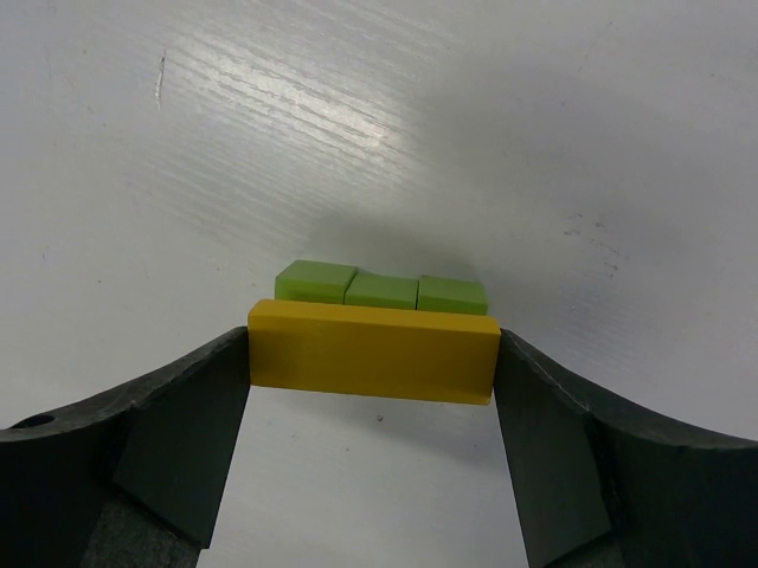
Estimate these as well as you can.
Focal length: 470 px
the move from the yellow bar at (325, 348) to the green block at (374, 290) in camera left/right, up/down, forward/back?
Right: 0.6 inches, then up: 0.7 inches, then forward: 0.8 inches
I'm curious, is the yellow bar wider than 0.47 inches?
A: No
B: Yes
B
